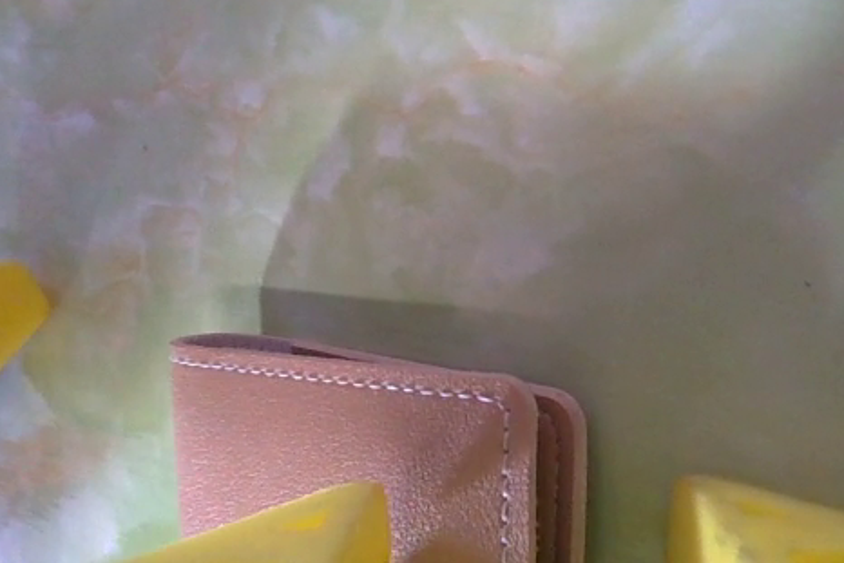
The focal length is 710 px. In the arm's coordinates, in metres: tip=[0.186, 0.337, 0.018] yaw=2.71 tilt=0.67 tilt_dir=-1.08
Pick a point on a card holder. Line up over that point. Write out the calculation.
Card holder: pixel (475, 455)
Spot straight below the gripper: (532, 510)
Gap right in the image ≈ -0.005 m
Gap up in the image ≈ 0.009 m
Image right, in the arm's axes = (cos(yaw), sin(yaw)) = (cos(2.71), sin(2.71)) = (-0.908, 0.418)
Image up, in the arm's axes = (-sin(yaw), cos(yaw)) = (-0.418, -0.908)
Move = gap right × image right + gap up × image up = -0.005 × (-0.908, 0.418) + 0.009 × (-0.418, -0.908) = (0.001, -0.010) m
Target = tip + move = (0.186, 0.337) + (0.001, -0.010) = (0.187, 0.327) m
Distance to move = √(0.001² + (-0.010)²) = 0.010 m
Lined up already (within 0.02 m)? 0.010 < 0.02, so yes
